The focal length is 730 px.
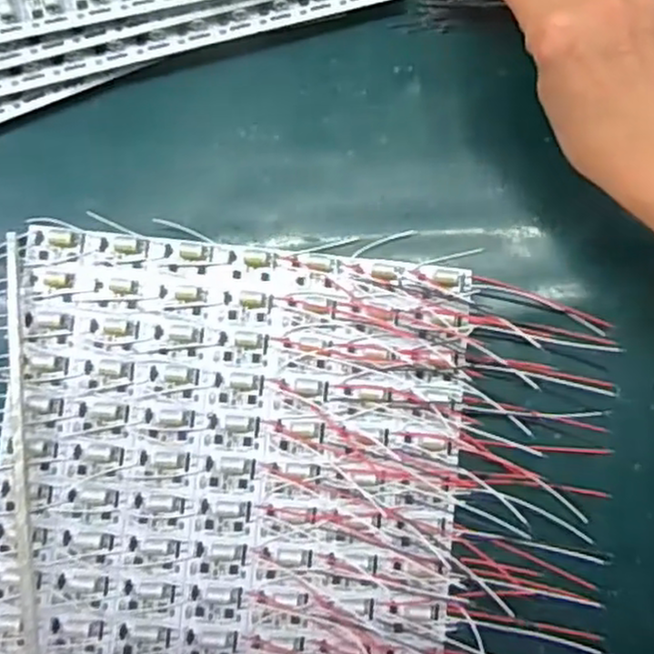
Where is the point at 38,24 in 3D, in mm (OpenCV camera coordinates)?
(-146, -155, 378)

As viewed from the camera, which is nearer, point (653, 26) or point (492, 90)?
point (653, 26)

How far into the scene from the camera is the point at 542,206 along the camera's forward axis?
401 mm

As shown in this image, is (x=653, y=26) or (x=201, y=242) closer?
(x=653, y=26)

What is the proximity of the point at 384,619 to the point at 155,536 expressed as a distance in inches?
5.13

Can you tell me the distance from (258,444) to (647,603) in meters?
0.229

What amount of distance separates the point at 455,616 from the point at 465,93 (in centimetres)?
28.8

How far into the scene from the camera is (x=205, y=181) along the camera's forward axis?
1.334ft

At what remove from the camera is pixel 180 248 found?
1.321 feet

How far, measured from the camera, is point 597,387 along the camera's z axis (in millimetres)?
394

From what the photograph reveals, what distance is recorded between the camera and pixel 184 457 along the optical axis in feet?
1.296

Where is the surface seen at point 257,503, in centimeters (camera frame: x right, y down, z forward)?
(-3.7, 9.5, 39.3)

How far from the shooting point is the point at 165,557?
392 mm

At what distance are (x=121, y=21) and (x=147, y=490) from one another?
24.8 cm

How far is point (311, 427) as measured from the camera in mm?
392

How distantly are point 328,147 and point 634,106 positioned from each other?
0.163 m

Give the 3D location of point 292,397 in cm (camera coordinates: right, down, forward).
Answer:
(-1.8, 3.9, 39.7)

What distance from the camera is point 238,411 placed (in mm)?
397

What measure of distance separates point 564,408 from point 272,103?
0.777ft

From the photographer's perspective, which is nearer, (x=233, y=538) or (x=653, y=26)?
(x=653, y=26)

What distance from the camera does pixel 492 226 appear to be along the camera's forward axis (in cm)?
40.5
